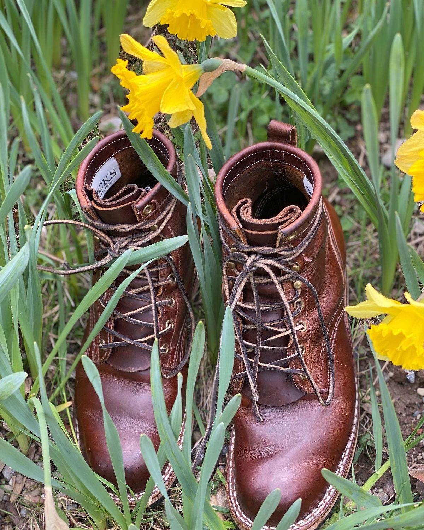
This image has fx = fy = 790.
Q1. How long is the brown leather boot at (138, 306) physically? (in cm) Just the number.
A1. 34.9

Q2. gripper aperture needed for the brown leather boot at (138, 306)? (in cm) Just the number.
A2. 8.9

